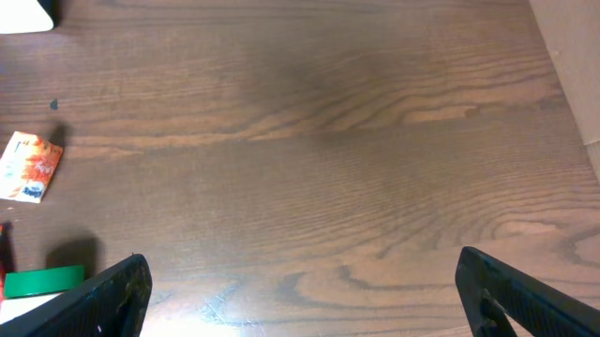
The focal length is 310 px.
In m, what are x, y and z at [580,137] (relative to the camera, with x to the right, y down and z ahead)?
(0.428, -0.045, 0.455)

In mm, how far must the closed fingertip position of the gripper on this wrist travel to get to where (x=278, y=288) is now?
301

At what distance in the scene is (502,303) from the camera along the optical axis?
0.075 m

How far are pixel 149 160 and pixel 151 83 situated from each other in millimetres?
111

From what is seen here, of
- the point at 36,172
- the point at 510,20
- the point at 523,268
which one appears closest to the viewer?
the point at 36,172

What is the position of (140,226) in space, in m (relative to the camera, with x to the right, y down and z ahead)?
(-0.195, 0.073, 0.376)

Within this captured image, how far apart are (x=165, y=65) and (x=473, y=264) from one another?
0.451 metres

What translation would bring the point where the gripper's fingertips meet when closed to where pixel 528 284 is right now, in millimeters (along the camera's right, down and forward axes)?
(53, -8, -26)

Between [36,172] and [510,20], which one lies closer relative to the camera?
[36,172]

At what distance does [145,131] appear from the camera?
1.325ft

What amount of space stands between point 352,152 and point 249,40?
223 mm

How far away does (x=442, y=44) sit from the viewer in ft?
1.553

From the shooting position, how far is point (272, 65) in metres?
0.442

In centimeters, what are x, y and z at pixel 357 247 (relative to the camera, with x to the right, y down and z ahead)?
(7.8, 10.4, 39.1)

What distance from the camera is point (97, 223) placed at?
373mm

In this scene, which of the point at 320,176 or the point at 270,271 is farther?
the point at 320,176

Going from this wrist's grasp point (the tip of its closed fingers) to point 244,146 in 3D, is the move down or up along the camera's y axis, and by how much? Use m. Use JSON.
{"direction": "up", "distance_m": 0.063}

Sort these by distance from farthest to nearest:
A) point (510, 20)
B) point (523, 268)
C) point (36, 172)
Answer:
point (510, 20)
point (523, 268)
point (36, 172)

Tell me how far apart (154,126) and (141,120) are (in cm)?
2.0

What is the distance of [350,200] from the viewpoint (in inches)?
15.92

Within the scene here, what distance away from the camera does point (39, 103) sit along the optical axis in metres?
0.402

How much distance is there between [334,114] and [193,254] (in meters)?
0.262

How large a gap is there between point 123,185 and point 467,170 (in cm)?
46.4

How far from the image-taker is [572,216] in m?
0.425

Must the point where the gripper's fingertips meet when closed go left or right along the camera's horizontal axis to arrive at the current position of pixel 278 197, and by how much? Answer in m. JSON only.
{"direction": "left", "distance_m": 0.024}

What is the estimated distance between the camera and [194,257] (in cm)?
37.3

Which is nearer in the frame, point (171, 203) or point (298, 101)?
point (171, 203)
